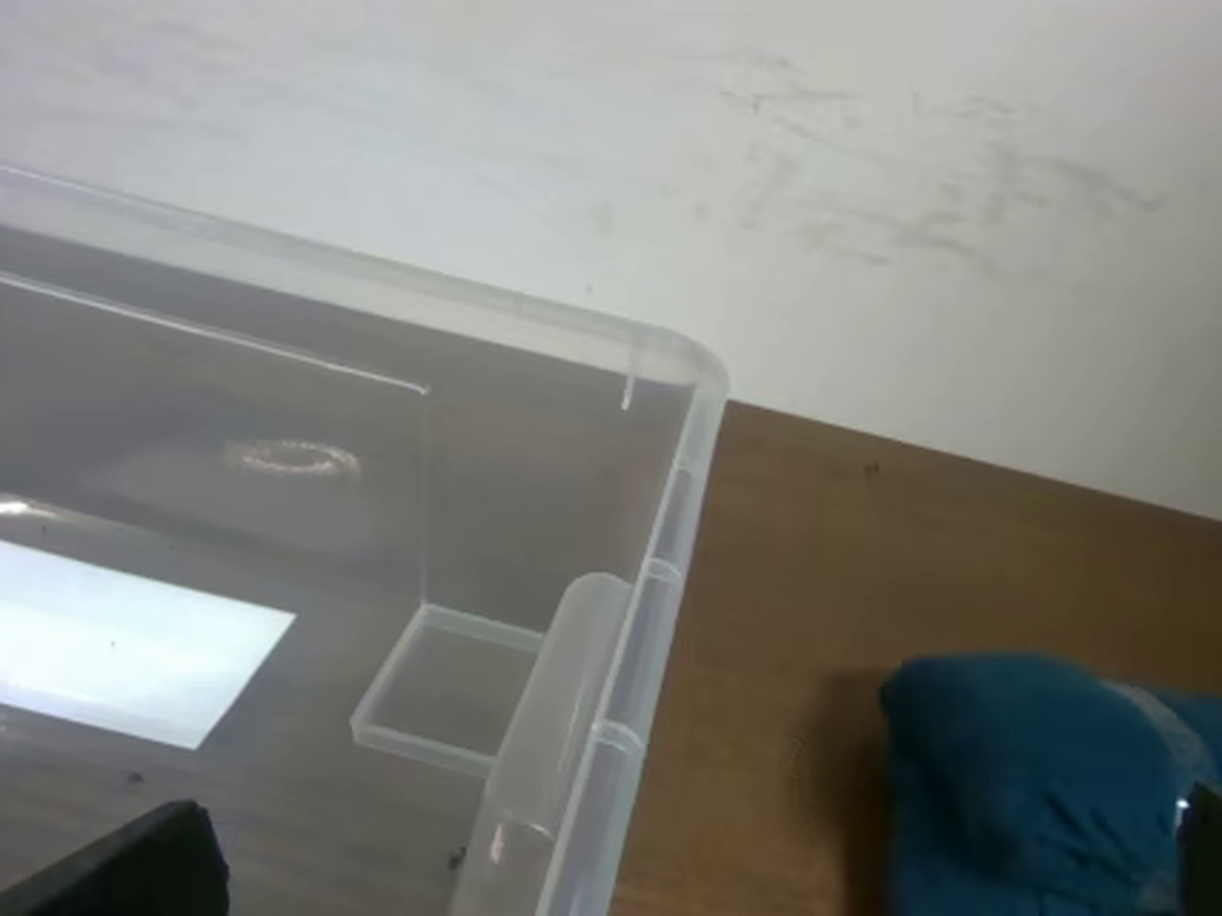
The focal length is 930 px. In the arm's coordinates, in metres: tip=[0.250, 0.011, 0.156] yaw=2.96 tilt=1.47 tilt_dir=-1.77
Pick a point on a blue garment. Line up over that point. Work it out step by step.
Blue garment: pixel (1037, 777)
Where the gripper would land: below the image
Gap right in the image ≈ 0.128 m
Gap up in the image ≈ 0.125 m
Image right, in the arm's axes = (cos(yaw), sin(yaw)) = (cos(2.96), sin(2.96)) = (-0.984, 0.181)
Image up, in the arm's axes = (-sin(yaw), cos(yaw)) = (-0.181, -0.984)
Move = gap right × image right + gap up × image up = 0.128 × (-0.984, 0.181) + 0.125 × (-0.181, -0.984) = (-0.149, -0.100) m
Goal = tip + move = (0.250, 0.011) + (-0.149, -0.100) = (0.101, -0.089) m
Distance to move = √((-0.149)² + (-0.100)²) = 0.179 m
Lined up already (within 0.02 m)? 0.179 ≥ 0.02, so no
